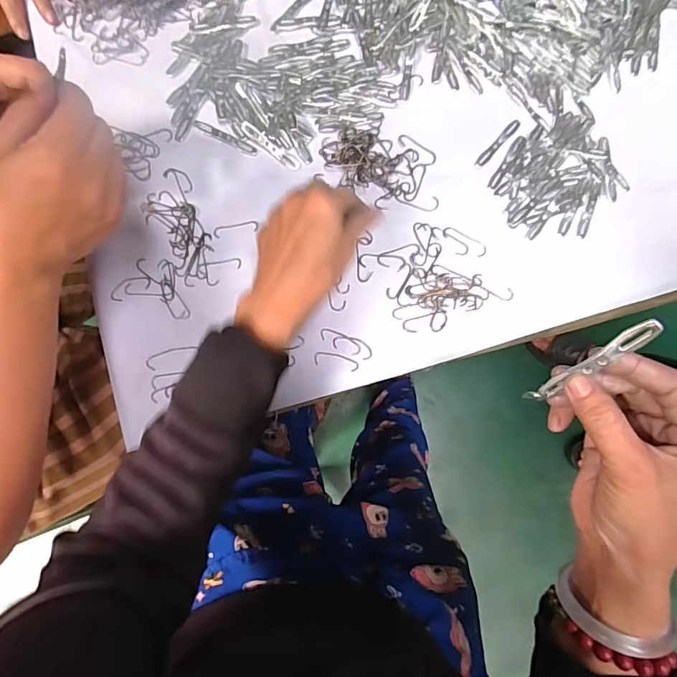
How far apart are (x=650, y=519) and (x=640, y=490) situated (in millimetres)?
18

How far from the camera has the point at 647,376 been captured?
0.23m

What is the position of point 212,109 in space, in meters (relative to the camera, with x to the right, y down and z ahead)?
(-0.128, -0.233, 0.449)

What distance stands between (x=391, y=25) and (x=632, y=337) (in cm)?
42.1

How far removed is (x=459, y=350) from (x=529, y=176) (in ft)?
0.65

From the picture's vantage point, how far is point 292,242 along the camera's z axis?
308 millimetres

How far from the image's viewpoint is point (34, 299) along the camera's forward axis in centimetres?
27.5

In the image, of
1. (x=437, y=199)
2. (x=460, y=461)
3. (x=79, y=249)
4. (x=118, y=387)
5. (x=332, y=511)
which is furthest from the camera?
(x=460, y=461)

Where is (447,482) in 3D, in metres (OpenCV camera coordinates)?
(0.287, 0.377, 1.160)

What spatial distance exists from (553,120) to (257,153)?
0.31 m

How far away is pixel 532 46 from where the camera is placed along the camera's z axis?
18.75 inches

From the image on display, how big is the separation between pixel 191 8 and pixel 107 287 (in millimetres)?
313

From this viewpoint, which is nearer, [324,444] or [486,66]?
[486,66]

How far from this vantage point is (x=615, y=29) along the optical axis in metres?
0.48

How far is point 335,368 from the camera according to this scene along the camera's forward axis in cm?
41.5

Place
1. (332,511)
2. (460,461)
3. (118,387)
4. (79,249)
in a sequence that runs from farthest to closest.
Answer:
(460,461)
(332,511)
(118,387)
(79,249)

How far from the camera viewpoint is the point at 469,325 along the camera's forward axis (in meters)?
0.43

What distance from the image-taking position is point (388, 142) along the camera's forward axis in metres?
0.46

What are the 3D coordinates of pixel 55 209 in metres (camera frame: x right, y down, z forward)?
(-0.158, -0.072, 0.247)

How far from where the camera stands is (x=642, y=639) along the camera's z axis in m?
0.25

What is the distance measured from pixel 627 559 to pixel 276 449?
402 millimetres

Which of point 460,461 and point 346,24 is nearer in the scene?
point 346,24
